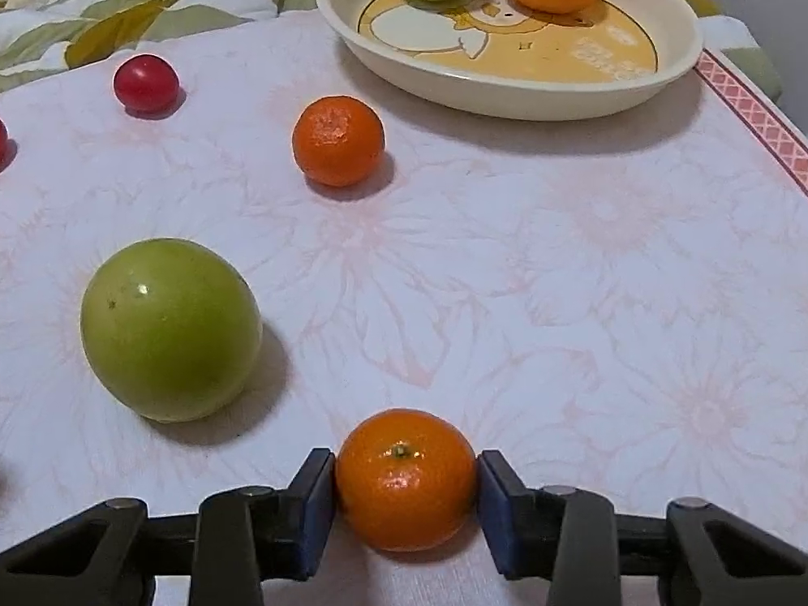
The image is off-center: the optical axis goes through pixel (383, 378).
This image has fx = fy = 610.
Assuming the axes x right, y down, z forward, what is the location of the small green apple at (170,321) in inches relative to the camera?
-2.3, 0.0, 5.8
